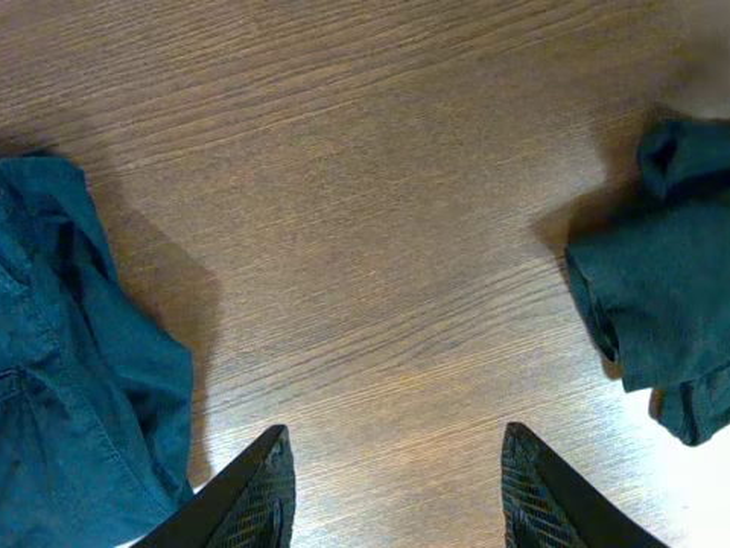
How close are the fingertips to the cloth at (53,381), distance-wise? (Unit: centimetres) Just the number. 25.8
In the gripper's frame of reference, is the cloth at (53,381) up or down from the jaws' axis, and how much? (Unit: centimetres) 9.8 down
